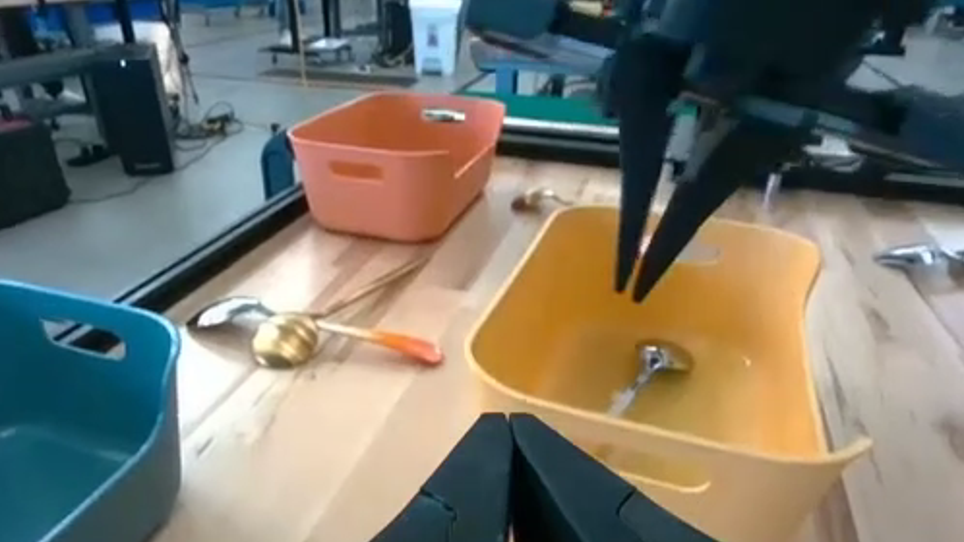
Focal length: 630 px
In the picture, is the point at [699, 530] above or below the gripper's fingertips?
Below
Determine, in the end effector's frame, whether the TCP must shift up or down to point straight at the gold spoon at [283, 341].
Down
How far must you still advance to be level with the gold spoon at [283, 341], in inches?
Around 10.0 inches
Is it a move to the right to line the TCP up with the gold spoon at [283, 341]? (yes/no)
No
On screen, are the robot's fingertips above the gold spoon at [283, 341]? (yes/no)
No
